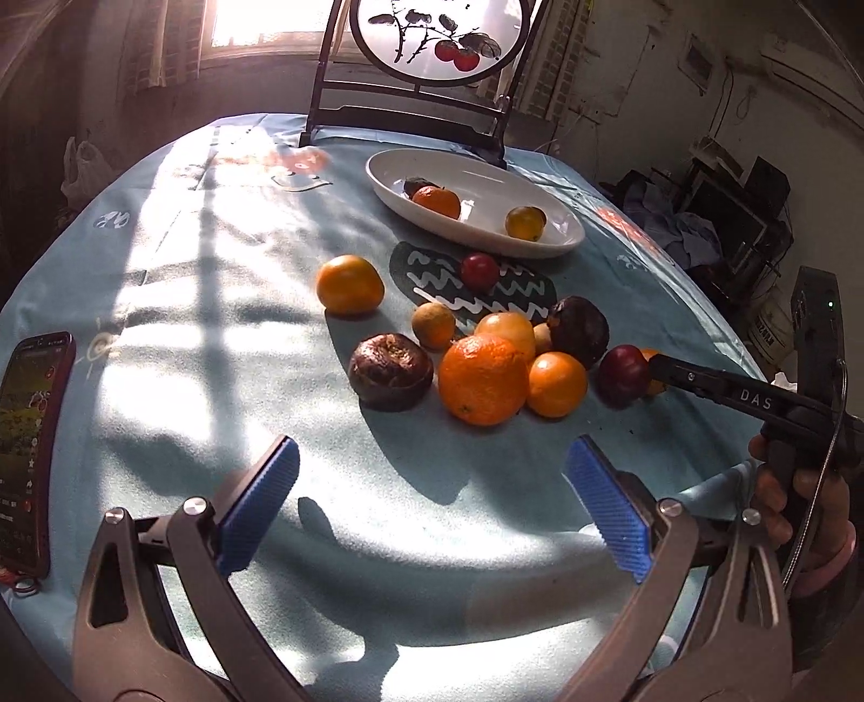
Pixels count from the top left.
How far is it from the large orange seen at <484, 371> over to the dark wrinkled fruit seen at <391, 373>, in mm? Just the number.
43
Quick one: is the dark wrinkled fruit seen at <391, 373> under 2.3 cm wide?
No
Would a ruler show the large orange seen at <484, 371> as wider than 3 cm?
Yes
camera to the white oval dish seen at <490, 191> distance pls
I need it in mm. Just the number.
421
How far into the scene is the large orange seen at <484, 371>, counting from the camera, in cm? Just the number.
14.9
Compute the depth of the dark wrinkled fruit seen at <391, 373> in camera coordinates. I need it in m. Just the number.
0.155
